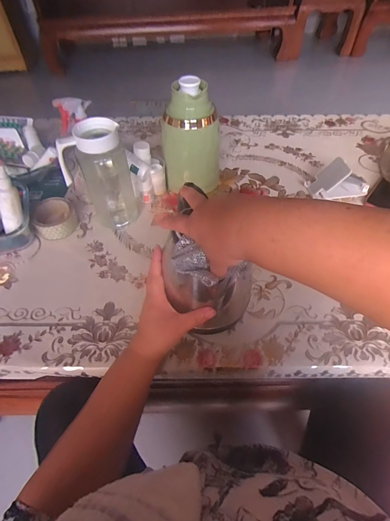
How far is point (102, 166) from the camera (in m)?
0.536
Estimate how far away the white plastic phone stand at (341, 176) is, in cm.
67.7
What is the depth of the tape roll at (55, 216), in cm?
63.1
